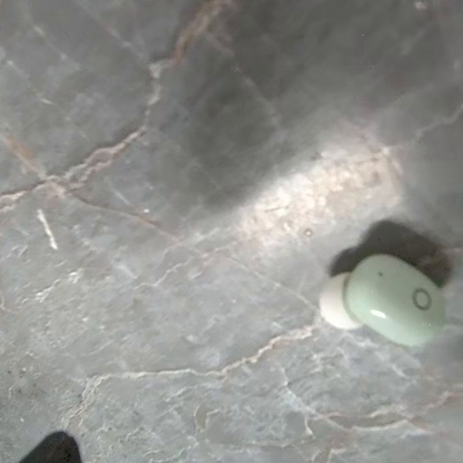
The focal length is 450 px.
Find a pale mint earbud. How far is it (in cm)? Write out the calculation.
Pixel: (386, 296)
Edge pixels: (328, 282), (444, 313)
Span in the image = √((444 - 328)² + (313 - 282)²) = 120 px
True span ≈ 2.6 cm
Depth = focal length × true span / span in the image = 450 × 2.6 / 120 = 9.8 cm
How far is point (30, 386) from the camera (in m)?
0.191
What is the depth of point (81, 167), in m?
0.118
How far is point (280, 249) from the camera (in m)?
0.113
